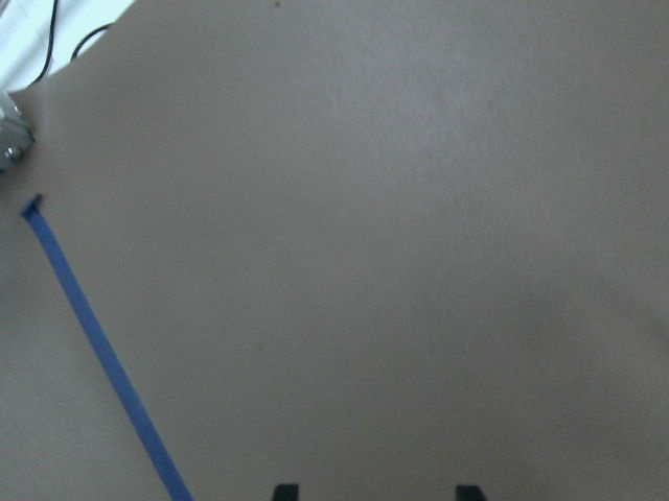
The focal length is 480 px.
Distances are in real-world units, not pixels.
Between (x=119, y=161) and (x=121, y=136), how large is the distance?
1.5cm

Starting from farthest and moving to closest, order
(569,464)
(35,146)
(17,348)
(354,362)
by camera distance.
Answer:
(35,146)
(17,348)
(354,362)
(569,464)

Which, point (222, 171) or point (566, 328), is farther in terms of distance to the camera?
point (222, 171)

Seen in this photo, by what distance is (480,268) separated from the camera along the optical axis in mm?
203

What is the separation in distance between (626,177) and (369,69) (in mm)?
125

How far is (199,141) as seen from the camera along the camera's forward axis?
26.1 cm

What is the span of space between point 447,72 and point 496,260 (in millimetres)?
91

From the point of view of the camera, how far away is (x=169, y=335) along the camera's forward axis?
24.6cm

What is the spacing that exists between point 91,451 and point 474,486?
0.189 meters

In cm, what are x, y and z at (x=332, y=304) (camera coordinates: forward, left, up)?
(22.1, 0.1, -2.5)

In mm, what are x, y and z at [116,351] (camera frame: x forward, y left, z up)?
(254, 115, -54)

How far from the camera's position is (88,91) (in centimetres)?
29.3

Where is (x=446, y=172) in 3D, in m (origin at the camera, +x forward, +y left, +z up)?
(0.216, -0.050, 0.034)

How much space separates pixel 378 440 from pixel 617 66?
187 millimetres

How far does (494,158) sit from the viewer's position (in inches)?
8.26

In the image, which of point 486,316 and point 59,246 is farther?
point 59,246

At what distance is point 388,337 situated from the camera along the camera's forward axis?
0.691ft

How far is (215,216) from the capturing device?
9.80 inches

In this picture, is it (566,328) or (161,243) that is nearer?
(566,328)

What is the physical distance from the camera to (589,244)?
0.189 meters

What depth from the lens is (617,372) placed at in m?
0.181

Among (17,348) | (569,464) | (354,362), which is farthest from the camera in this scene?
(17,348)

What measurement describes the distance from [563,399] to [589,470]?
0.026 metres
